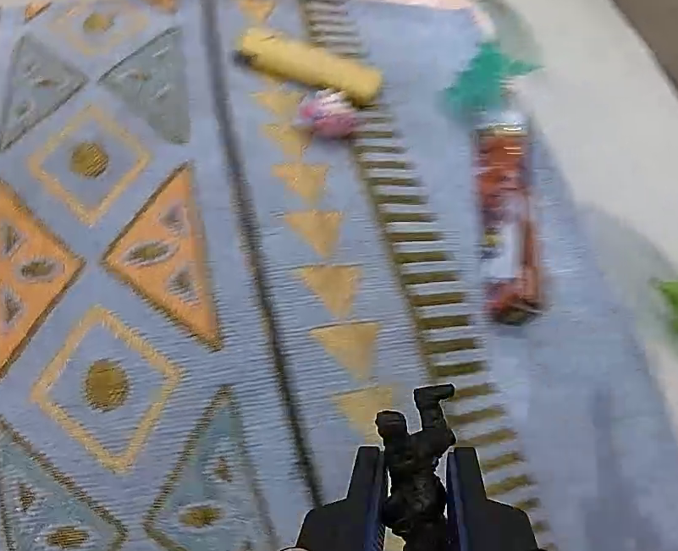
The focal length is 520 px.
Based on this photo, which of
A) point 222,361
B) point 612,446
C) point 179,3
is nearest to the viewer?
point 222,361

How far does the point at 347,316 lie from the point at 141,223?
90mm

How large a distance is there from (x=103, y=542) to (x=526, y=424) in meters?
0.169

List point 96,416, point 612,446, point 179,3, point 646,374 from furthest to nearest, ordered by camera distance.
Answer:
point 179,3 > point 646,374 > point 612,446 > point 96,416

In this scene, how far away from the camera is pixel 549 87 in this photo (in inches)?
13.46

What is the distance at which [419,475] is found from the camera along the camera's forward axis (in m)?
0.111

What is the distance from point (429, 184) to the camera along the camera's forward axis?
0.250 m

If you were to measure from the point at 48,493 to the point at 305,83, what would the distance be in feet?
0.718

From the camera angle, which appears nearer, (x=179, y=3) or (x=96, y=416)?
(x=96, y=416)

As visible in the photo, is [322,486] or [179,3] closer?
[322,486]

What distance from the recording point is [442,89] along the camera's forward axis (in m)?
0.289

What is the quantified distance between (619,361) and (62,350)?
25.1cm

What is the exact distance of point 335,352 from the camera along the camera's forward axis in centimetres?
19.4

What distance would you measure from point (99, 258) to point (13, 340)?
4.5 cm

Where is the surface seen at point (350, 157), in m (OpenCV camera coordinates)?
(0.005, -0.056, 0.243)

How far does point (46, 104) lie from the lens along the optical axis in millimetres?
206

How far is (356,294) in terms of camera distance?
208 millimetres

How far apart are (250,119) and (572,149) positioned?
0.682 feet

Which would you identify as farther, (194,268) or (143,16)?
(143,16)

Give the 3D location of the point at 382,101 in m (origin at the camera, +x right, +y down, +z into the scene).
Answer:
(0.021, -0.094, 0.269)

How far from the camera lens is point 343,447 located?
17.7cm

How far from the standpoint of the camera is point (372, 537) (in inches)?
3.19

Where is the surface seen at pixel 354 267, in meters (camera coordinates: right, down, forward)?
(0.006, -0.003, 0.214)
